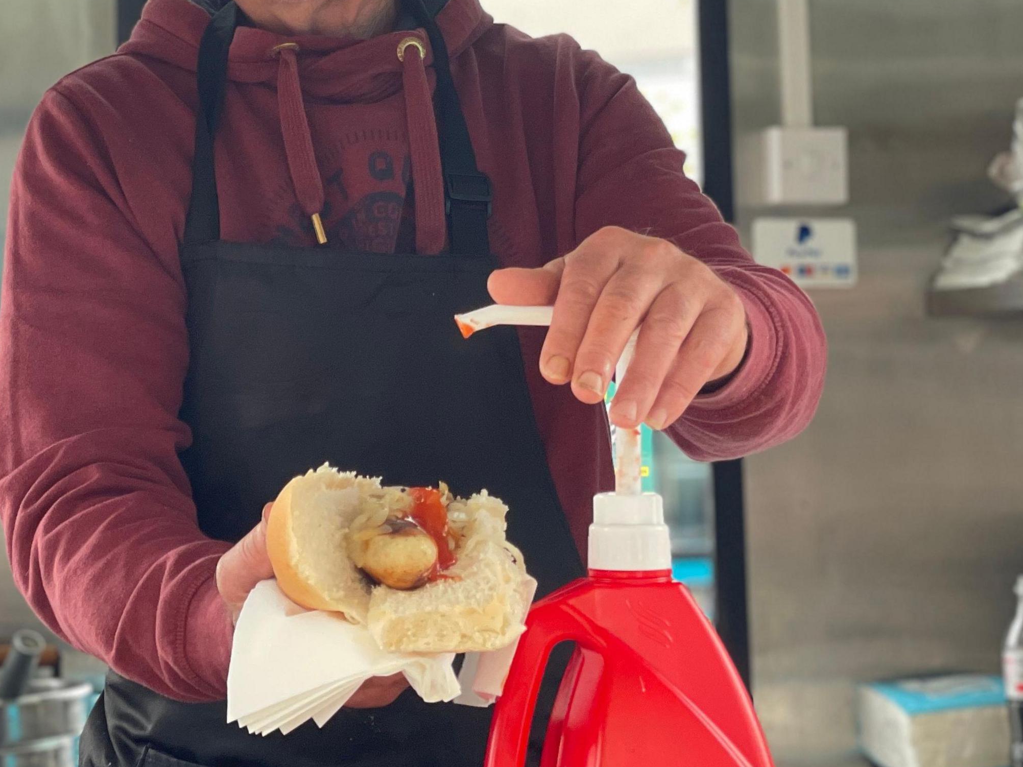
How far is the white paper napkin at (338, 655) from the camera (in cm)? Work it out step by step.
Opposite edges: (234, 628), (501, 694)
True size ~ 15.7 cm
Apparent size = sqrt((501 - 234)**2 + (694 - 628)**2) = 275 px
Focal length ~ 1920 px
Distance from the camera = focal length * true size / apparent size = 1920 * 15.7 / 275 = 109.6 cm
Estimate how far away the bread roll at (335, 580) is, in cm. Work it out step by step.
Opposite edges: (269, 538), (535, 585)
True size ~ 15.8 cm
Apparent size = sqrt((535 - 269)**2 + (585 - 538)**2) = 270 px
Distance from the camera = focal length * true size / apparent size = 1920 * 15.8 / 270 = 112.4 cm
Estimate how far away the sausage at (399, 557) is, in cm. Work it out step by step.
Opposite edges: (348, 553), (439, 553)
True size ~ 5.4 cm
Apparent size = 439 - 348 = 91 px
Distance from the camera = focal length * true size / apparent size = 1920 * 5.4 / 91 = 113.9 cm
